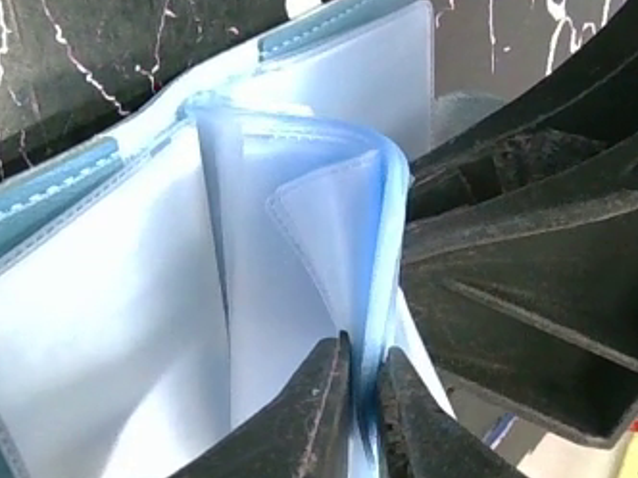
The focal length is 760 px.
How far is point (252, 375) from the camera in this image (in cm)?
16.0

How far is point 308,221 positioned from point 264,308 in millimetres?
22

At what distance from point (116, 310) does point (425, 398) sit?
6.1cm

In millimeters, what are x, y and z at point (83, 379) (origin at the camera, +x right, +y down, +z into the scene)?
(-42, 25, 138)

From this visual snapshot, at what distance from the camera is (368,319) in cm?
13.9

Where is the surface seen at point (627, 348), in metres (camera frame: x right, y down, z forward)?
(0.064, 0.023, 0.152)

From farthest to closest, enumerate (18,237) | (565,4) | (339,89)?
(565,4) > (339,89) > (18,237)

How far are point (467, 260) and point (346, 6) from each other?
6.6cm

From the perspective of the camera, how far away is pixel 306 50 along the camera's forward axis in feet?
0.548

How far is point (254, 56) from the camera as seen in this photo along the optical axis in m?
0.156

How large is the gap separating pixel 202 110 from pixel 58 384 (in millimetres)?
56

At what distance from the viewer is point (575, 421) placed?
0.532ft

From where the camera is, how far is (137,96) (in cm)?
13.8

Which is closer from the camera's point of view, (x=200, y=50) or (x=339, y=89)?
(x=200, y=50)

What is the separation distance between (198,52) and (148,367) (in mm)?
62

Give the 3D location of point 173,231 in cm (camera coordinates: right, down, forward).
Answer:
(-2.7, -0.1, 14.5)

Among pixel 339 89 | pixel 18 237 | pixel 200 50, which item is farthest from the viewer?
pixel 339 89

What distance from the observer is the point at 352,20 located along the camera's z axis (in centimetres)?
17.8

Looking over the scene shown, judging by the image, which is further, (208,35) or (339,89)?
(339,89)

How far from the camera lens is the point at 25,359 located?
0.127 m

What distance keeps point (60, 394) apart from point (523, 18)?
19.3 centimetres

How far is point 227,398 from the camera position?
6.69 inches

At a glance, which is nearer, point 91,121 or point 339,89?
point 91,121
